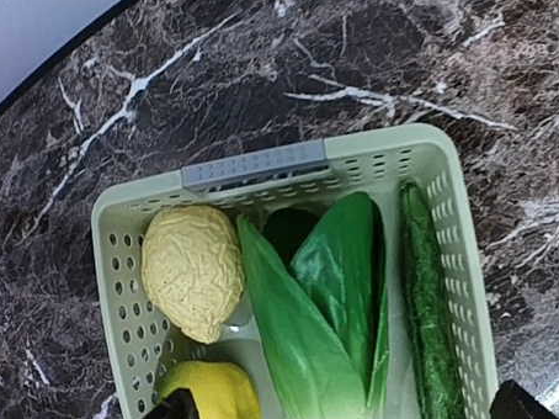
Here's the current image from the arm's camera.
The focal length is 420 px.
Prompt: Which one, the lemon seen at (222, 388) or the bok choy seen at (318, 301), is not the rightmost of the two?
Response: the lemon

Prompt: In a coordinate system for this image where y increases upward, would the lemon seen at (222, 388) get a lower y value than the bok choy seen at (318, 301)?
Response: yes

